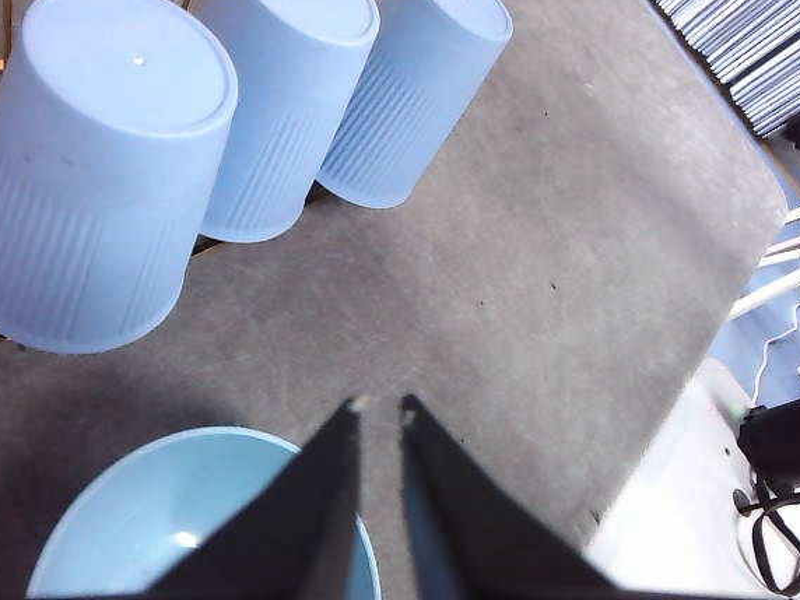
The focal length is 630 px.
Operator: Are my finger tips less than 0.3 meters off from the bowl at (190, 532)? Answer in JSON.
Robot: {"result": true}
